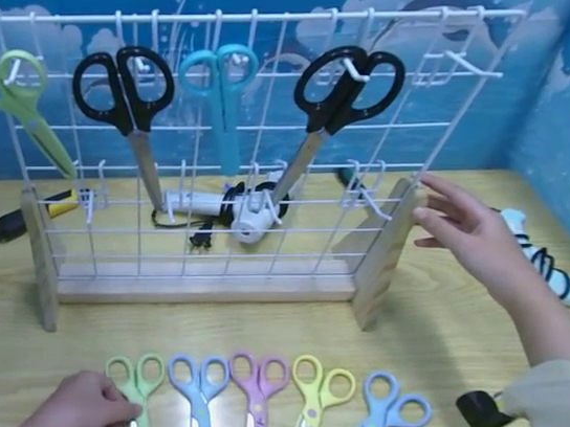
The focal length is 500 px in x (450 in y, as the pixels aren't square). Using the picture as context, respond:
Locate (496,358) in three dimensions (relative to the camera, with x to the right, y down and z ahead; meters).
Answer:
(0.211, 0.168, 0.618)

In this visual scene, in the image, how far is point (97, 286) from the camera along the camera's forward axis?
54.5 centimetres

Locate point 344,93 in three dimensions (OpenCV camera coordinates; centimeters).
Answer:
(4.0, -9.4, 37.7)

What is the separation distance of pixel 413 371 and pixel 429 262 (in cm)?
17.6

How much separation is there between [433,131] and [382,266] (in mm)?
321

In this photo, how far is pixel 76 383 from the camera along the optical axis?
423 mm

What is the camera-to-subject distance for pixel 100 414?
0.417 m

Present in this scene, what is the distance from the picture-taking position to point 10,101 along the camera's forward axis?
0.314 m

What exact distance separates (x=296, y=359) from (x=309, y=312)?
2.84 inches

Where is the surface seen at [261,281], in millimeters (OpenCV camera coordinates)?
(-28, 86, 594)

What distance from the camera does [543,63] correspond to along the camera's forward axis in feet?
2.462

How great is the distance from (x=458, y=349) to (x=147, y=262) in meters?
0.349

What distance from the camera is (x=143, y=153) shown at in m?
0.379

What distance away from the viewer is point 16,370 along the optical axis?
47.0 centimetres

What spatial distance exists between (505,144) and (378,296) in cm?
41.5

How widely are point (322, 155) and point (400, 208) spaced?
26.8cm

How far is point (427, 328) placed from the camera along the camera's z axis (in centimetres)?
62.9

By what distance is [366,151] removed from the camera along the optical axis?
0.781 meters
